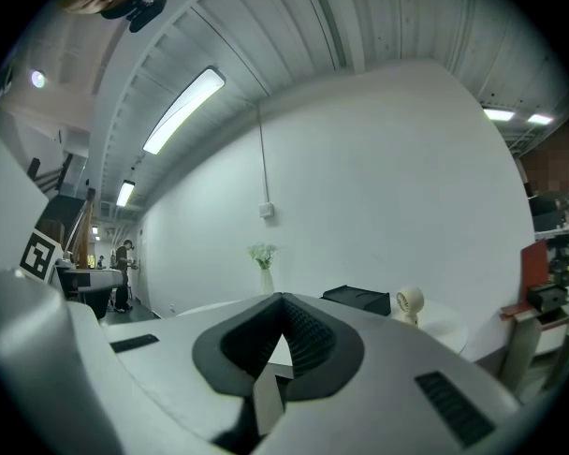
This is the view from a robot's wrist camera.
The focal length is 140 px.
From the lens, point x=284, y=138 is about 101.4 cm away.
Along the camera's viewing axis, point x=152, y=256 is 222.4 cm out.
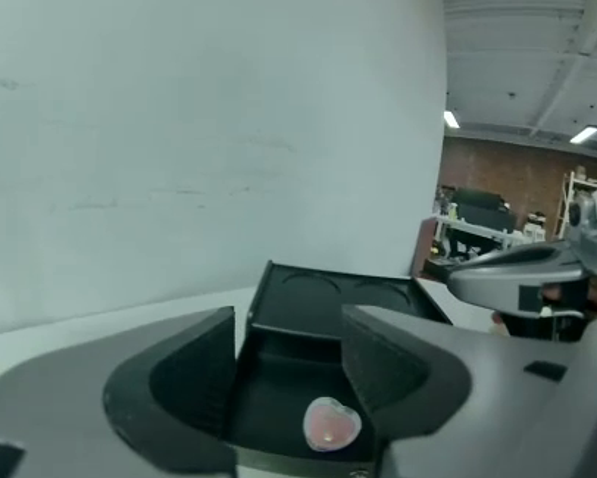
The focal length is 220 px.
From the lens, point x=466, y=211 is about 240.0 cm away.
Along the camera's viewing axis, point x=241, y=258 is 42.7 cm out.
